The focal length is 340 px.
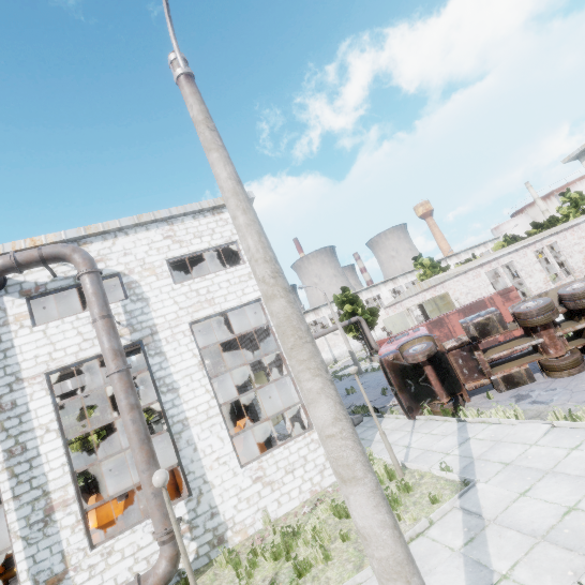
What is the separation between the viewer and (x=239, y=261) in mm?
16875

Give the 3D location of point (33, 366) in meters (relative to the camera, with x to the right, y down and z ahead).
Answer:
(-7.91, 2.26, 10.15)

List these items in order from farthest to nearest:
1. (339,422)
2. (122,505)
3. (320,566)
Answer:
(122,505) > (320,566) > (339,422)

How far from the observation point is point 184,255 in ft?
42.1

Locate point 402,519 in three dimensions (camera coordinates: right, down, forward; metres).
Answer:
(2.55, 5.31, 8.47)

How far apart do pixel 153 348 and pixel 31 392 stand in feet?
11.8

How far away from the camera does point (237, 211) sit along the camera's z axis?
415 centimetres

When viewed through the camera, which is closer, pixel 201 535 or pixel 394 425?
pixel 201 535

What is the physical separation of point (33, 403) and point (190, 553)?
6.35m

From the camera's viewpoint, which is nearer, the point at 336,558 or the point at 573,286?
the point at 336,558

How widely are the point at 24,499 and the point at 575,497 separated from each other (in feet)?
42.7

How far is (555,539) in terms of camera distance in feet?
20.4

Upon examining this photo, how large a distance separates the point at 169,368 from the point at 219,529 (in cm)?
508

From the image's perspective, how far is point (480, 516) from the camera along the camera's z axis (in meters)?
7.51

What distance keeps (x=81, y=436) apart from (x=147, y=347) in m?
42.7

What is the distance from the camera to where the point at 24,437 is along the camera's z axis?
9.61 m

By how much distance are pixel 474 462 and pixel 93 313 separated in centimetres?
1154

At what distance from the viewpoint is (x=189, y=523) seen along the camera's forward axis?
1038 cm

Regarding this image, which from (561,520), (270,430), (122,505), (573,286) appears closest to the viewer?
(561,520)

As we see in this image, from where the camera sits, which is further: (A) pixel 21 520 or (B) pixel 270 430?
(B) pixel 270 430

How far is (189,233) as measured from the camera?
42.8 ft

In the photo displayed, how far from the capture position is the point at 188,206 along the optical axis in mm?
13118

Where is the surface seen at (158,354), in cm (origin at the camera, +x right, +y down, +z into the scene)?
(-456, 206, 1143)
